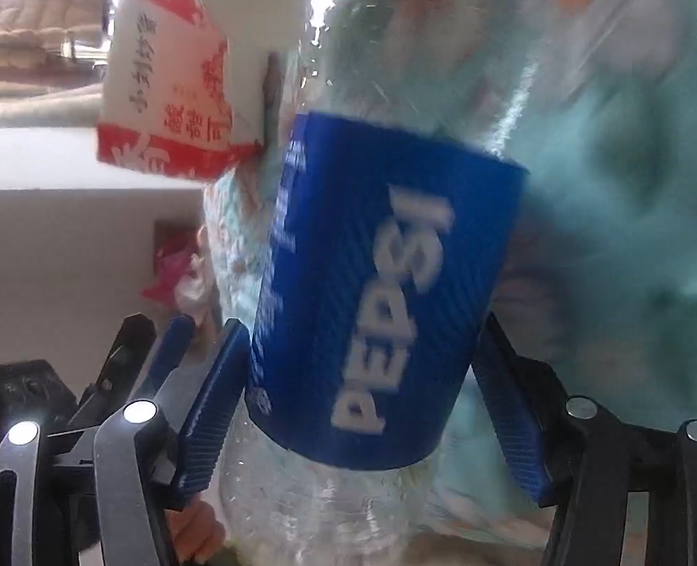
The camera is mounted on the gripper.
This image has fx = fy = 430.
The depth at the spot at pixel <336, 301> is 9 centimeters.
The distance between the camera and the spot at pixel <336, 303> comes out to 9 centimeters.
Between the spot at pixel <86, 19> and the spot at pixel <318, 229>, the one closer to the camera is the spot at pixel <318, 229>.
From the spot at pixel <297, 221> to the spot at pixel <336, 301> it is 2 centimeters.
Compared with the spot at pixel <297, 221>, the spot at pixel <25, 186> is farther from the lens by 93 centimeters.
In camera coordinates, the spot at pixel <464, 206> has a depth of 8 centimeters.
